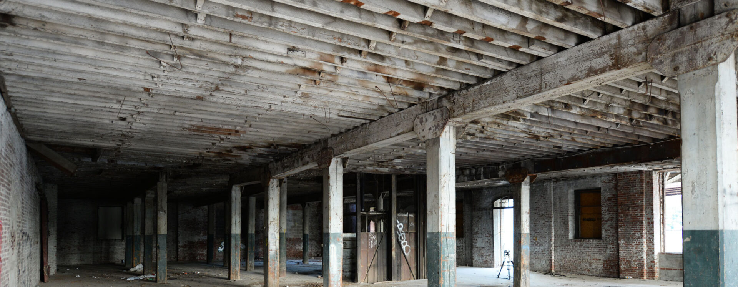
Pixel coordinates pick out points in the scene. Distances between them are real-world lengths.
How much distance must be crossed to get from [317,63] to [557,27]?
271cm

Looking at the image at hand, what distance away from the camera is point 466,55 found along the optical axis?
19.4 feet

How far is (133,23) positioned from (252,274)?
1426 cm

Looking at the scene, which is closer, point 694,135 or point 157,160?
point 694,135

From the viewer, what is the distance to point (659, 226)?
15117 millimetres

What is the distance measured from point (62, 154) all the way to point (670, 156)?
1360 cm

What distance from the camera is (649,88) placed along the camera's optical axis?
7.16m

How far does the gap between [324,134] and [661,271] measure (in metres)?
11.1

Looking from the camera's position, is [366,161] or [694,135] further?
[366,161]

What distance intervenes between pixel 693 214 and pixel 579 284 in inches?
437

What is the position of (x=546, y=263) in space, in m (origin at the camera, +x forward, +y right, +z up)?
(18.06, 6.20, -4.21)

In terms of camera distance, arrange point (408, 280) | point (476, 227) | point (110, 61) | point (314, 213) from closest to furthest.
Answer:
point (110, 61) < point (408, 280) < point (476, 227) < point (314, 213)

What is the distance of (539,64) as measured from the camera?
19.4 feet

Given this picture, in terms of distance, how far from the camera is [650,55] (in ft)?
15.5

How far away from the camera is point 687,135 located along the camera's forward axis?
4336 mm

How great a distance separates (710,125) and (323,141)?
778 cm

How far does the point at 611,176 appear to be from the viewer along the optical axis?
53.3 feet

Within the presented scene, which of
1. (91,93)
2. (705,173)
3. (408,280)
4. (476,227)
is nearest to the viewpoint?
(705,173)

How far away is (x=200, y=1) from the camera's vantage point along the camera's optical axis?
4523 millimetres

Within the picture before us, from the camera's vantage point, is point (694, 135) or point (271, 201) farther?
point (271, 201)

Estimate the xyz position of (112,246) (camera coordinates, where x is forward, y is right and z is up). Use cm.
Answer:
(2692, -1339, -539)

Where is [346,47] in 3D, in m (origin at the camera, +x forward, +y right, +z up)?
(5.77, -0.25, 1.08)

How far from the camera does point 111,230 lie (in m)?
26.9
